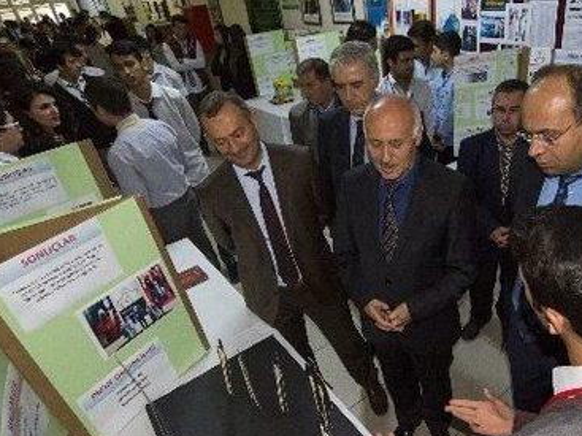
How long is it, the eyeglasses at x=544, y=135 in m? Approximately 0.16 metres
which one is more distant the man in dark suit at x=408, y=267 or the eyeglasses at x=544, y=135 The man in dark suit
